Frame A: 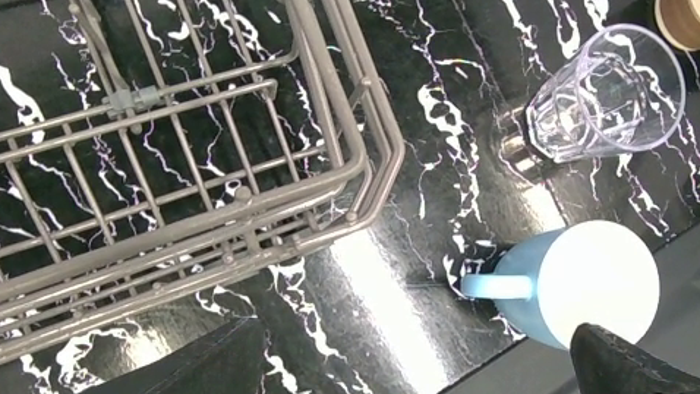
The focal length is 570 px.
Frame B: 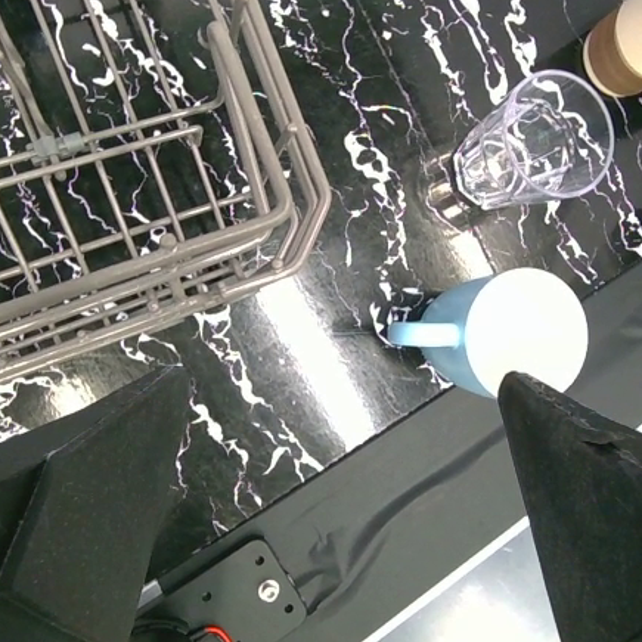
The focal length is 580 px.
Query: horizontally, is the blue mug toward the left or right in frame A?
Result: right
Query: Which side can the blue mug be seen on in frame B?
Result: right
